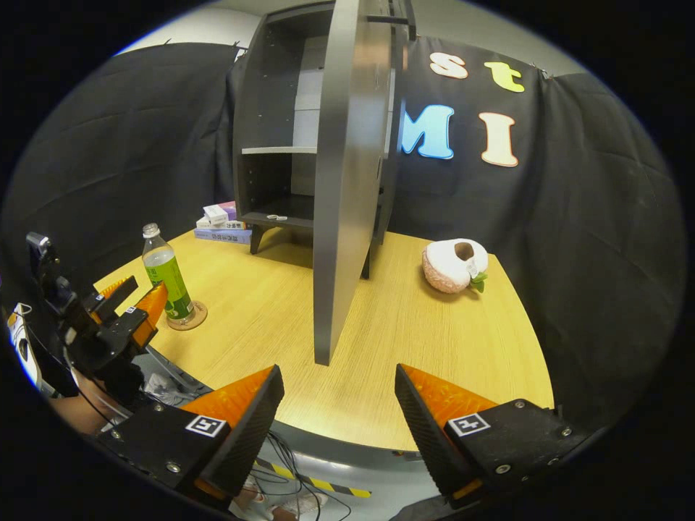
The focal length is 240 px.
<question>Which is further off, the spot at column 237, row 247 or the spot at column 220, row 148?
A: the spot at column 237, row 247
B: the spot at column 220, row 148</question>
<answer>B</answer>
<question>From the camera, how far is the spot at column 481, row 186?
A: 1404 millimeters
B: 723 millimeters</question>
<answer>B</answer>
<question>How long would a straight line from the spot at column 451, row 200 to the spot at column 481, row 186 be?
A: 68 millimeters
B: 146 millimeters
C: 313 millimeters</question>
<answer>B</answer>
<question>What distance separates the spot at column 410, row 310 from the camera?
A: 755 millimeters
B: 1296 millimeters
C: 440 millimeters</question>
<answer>C</answer>
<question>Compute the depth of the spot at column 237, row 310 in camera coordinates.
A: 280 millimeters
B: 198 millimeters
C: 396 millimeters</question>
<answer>C</answer>
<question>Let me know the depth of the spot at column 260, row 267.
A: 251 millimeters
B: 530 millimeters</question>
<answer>B</answer>
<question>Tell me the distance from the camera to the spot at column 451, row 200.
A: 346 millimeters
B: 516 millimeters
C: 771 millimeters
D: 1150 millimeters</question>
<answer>C</answer>
